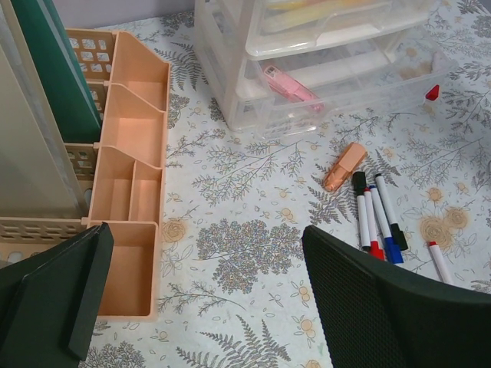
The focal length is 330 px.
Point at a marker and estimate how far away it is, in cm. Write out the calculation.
Position in the image: (397, 234)
Endpoints: (376, 174), (403, 250)
Size in pixels = sqrt((403 - 376)^2 + (250 - 174)^2) = 81 px
Actual size ≈ 10.3 cm
Distance = focal length * actual size / size in pixels = 330 * 10.3 / 81 = 42.0 cm
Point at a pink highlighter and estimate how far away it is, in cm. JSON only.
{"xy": [284, 84], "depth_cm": 38.5}
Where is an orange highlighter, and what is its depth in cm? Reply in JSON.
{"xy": [354, 153], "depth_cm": 44.3}
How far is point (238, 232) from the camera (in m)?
0.399
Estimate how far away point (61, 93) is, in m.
0.279
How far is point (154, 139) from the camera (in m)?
0.413
